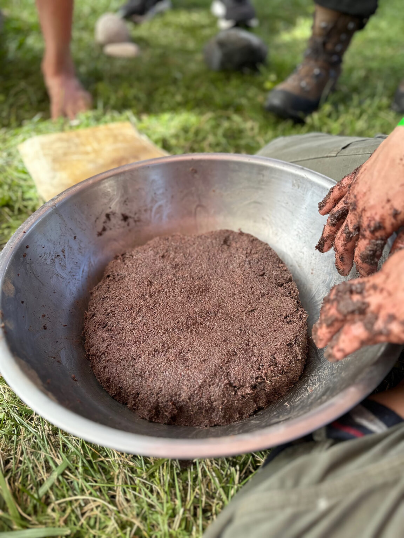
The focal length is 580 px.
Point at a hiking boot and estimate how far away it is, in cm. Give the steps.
Position in the image: (315, 66)
Opposite edges: (285, 117), (345, 14)
Span in pixels = √((345 − 285)² + (117 − 14)²) = 119 px
True span ≈ 24.6 cm
Distance from the camera = focal length × true span ÷ span in pixels = 580 × 24.6 ÷ 119 = 119.9 cm
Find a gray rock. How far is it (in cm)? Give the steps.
Position in the image: (235, 51)
Opposite edges: (203, 53), (267, 49)
Span in pixels = √((267 − 203)² + (53 − 49)²) = 64 px
True span ≈ 15.5 cm
Distance from the camera = focal length × true span ÷ span in pixels = 580 × 15.5 ÷ 64 = 140.5 cm
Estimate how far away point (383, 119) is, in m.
1.205
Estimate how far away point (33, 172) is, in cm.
100.8
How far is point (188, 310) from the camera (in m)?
0.736
